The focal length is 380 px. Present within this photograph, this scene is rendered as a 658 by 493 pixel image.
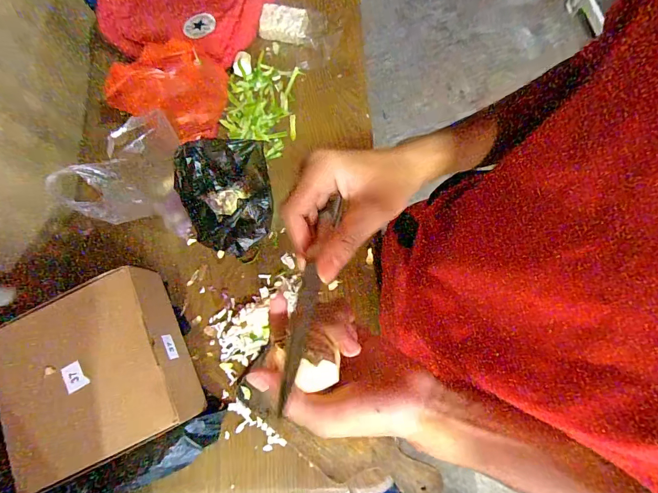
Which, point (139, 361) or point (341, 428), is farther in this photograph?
point (139, 361)

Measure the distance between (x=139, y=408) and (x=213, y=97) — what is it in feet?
1.867

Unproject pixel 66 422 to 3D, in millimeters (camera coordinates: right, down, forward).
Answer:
(-387, 259, 549)

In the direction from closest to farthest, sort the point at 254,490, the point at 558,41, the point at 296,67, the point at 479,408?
the point at 479,408 → the point at 254,490 → the point at 296,67 → the point at 558,41

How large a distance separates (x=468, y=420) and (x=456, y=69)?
5.564 ft

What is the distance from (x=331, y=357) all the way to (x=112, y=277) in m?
0.479

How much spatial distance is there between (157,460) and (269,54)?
78.5 centimetres

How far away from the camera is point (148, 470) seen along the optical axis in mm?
554

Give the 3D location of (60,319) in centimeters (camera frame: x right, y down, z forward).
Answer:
(-42.1, 11.5, 58.3)

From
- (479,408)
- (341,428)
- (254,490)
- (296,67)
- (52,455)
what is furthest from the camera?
(296,67)

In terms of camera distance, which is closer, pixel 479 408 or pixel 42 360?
pixel 479 408

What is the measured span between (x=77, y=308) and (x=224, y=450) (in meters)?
0.328

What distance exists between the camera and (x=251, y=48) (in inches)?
31.62

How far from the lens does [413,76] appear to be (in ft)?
5.350

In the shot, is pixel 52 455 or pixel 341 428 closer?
pixel 341 428

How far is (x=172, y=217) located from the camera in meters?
0.694

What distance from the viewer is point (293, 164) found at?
0.774 m

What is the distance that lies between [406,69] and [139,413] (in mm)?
1611

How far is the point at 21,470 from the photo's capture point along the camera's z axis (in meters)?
0.537

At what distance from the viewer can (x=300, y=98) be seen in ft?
2.657

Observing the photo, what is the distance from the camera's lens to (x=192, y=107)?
698mm

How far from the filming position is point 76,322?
58.0 cm

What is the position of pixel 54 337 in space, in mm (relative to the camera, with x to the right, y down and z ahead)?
(-429, 142, 581)
